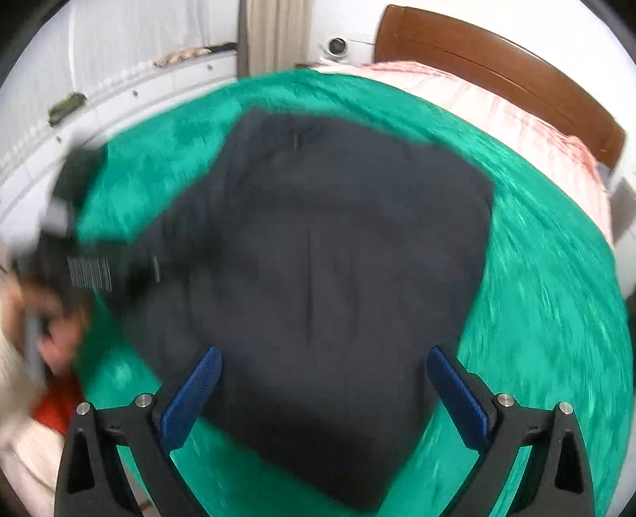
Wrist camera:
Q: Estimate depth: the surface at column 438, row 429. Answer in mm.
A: 160 millimeters.
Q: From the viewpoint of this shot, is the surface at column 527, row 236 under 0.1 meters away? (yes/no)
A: No.
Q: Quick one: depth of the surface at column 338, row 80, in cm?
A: 84.0 centimeters.
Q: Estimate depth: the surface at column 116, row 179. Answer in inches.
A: 15.5 inches.
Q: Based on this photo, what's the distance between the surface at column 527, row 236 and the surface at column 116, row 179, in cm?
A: 82.5 centimeters.
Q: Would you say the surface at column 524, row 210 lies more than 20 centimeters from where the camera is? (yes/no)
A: Yes.
